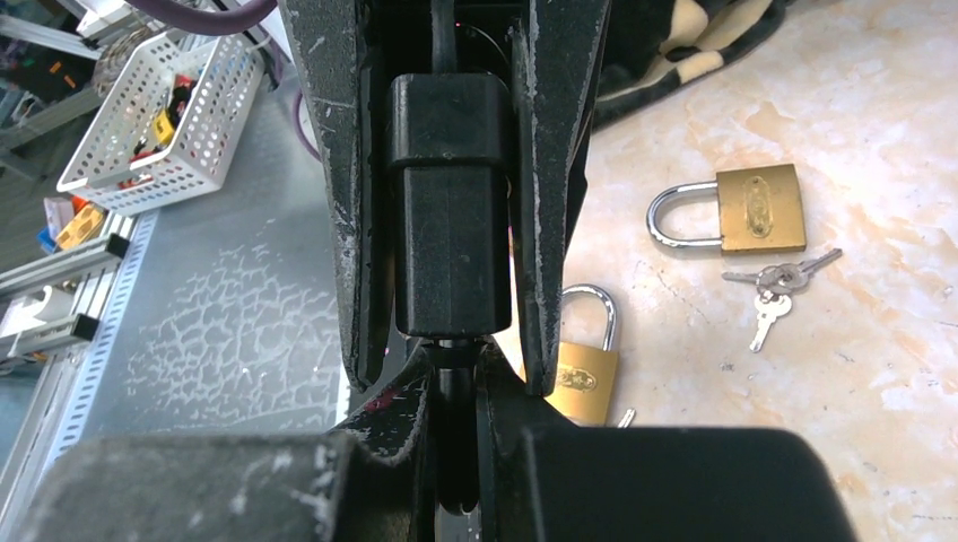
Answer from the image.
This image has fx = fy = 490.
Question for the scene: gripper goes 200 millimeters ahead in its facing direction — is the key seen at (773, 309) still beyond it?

No.

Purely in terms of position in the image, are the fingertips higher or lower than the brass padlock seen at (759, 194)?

Lower.

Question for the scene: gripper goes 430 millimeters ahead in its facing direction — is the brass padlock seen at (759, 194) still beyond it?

No.

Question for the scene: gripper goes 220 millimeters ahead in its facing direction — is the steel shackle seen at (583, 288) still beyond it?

No.

